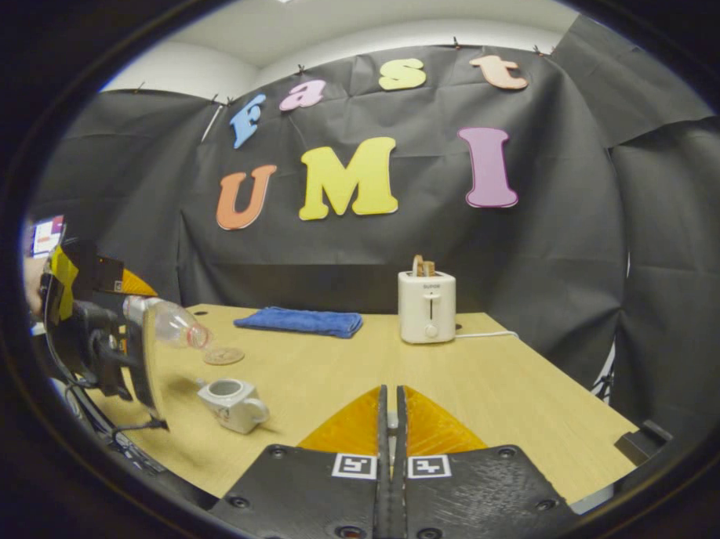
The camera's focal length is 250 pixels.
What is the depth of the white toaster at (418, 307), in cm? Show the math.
True size: about 12.4 cm
Endpoints: (398, 307), (455, 307)
Size in the image = 455 - 398 = 57 px
Distance from the camera = focal length * true size / size in the image = 250 * 12.4 / 57 = 54.4 cm
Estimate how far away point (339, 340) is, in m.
0.563
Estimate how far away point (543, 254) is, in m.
0.641
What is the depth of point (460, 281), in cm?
74.6
